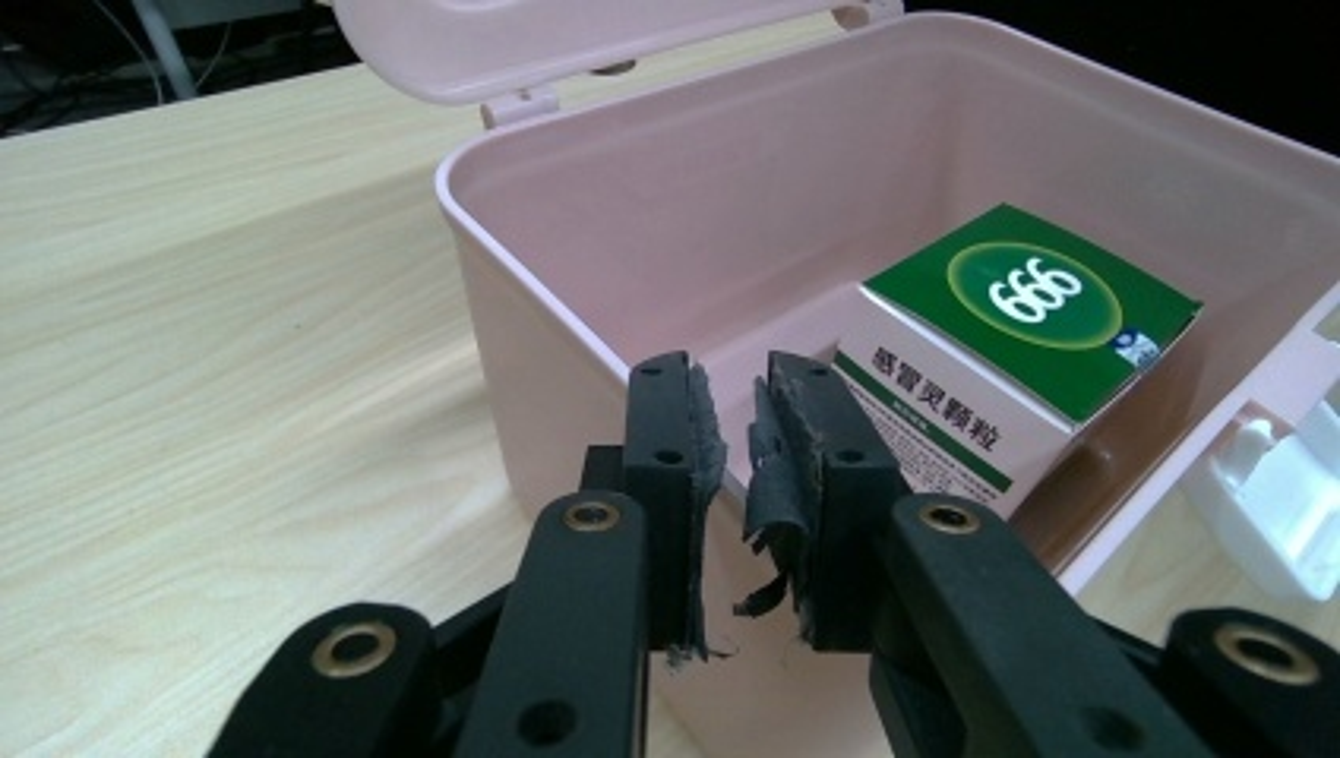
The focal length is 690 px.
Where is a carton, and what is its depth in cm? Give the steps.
Location: (1012, 339)
Opposite edges: (911, 256), (1086, 424)
Apparent span = sqrt((1086 - 911)^2 + (424 - 256)^2) = 243 px
Real span ≈ 7.6 cm
Distance from the camera = focal length * real span / apparent span = 690 * 7.6 / 243 = 21.6 cm
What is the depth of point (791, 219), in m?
0.271
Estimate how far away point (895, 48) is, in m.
0.249
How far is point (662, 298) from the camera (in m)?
0.253
